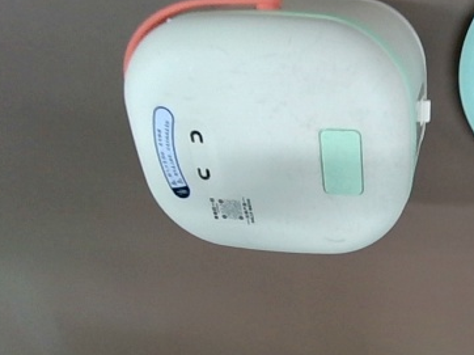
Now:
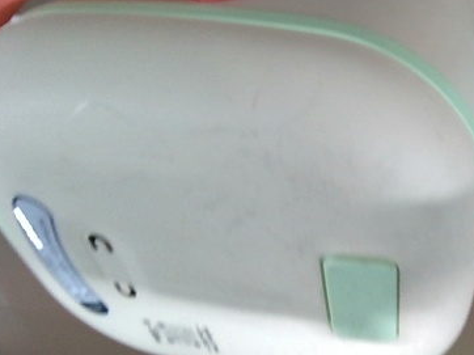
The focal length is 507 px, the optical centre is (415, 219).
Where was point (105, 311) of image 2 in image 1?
[187, 194]
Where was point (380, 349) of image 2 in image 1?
[353, 204]
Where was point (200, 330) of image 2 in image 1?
[245, 202]
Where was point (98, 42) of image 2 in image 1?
[215, 21]
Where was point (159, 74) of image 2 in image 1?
[244, 31]
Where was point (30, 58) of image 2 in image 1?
[181, 30]
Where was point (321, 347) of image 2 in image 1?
[318, 207]
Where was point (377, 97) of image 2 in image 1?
[347, 39]
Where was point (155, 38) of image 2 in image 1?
[242, 18]
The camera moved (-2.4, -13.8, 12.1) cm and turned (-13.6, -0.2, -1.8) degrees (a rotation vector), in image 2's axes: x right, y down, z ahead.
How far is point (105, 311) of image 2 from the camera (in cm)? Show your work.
In image 1: (187, 194)
Lens distortion: small
Without the rotation = (187, 194) rotated by (13.6, 0.2, 1.8) degrees = (182, 62)
Shift in y = 62 - 311 = -249 px
Pixels from centre = 62 - 219 = -157 px
Depth = (focal length * move down - pixels from centre * move ahead) / shift = (507 * (-13.8) - (-157) * 12.1) / (-249) = (-6996.6 - (-1899.7)) / (-249) = -5096.9 / (-249) = 20.5 cm
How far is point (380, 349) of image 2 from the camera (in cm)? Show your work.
In image 1: (353, 204)
Lens distortion: small
Without the rotation = (353, 204) rotated by (13.6, 0.2, 1.8) degrees = (355, 78)
Shift in y = 78 - 349 = -271 px
Pixels from centre = 78 - 219 = -141 px
Depth = (focal length * move down - pixels from centre * move ahead) / shift = (507 * (-13.8) - (-141) * 12.1) / (-271) = (-6996.6 - (-1706.1)) / (-271) = -5290.5 / (-271) = 19.5 cm
